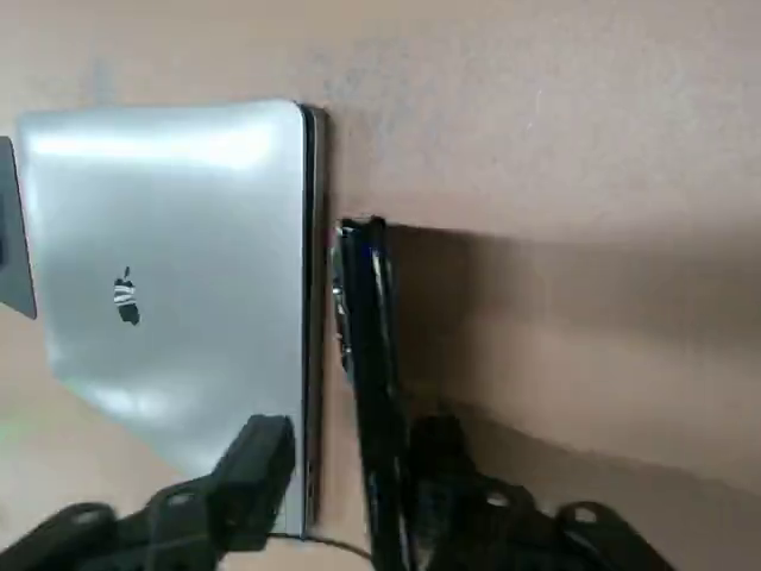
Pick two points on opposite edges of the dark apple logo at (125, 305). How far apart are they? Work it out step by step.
Actual span: about 2.9 cm
Edge pixels: (121, 277), (129, 323)
Span in pixels = sqrt((129 - 121)^2 + (323 - 277)^2) = 47 px
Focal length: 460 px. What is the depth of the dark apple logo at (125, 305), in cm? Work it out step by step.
Depth = focal length * actual span / span in pixels = 460 * 2.9 / 47 = 28.4 cm
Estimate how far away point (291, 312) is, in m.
0.195
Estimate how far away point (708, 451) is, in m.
0.123
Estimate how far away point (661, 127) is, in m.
0.117
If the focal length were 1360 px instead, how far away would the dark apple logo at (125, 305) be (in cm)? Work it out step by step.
Depth = focal length * actual span / span in pixels = 1360 * 2.9 / 47 = 83.9 cm
